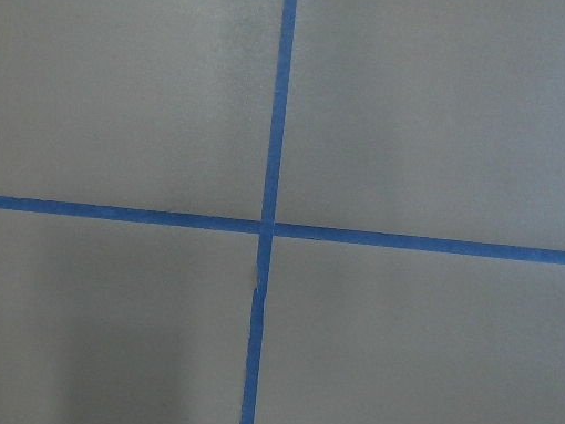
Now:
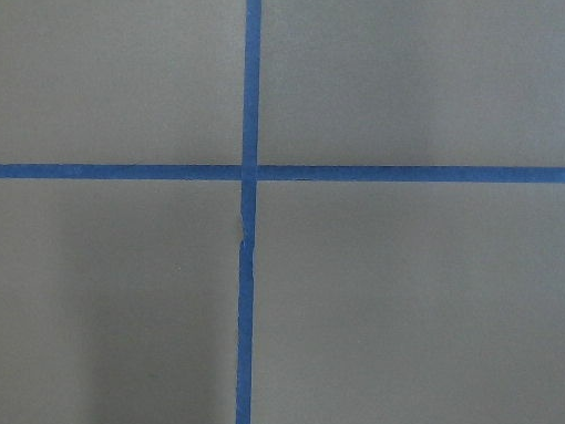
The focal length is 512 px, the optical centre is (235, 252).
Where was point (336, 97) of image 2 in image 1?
[346, 171]
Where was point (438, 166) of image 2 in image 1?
[429, 237]
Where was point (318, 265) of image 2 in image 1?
[321, 315]
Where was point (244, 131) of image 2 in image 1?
[265, 191]
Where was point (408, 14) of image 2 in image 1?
[412, 107]
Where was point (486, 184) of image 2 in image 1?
[469, 256]
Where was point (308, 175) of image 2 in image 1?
[318, 235]
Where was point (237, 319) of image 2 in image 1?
[246, 358]
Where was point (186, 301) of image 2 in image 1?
[201, 339]
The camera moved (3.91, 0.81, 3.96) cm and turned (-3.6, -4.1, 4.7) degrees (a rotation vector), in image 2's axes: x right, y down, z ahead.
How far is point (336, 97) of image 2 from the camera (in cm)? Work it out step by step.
In image 1: (346, 171)
Lens distortion: small
With the camera's turn undone = (346, 171) rotated by (3.6, 4.1, -4.7) degrees = (378, 125)
Parallax in x = 378 - 336 = 42 px
Pixels from centre = 378 - 235 = 143 px
Depth = (focal length × move right - pixels from centre × move ahead) / parallax = (512 × 3.91 - 143 × 3.96) / 42 = (2001.92 - 566.28) / 42 = 1435.64 / 42 = 34.2 cm
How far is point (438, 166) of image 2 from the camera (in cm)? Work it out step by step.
In image 1: (429, 237)
Lens distortion: small
With the camera's turn undone = (429, 237) rotated by (3.6, 4.1, -4.7) degrees = (470, 186)
Parallax in x = 470 - 438 = 32 px
Pixels from centre = 470 - 235 = 235 px
Depth = (focal length × move right - pixels from centre × move ahead) / parallax = (512 × 3.91 - 235 × 3.96) / 32 = (2001.92 - 930.6) / 32 = 1071.32 / 32 = 33.5 cm
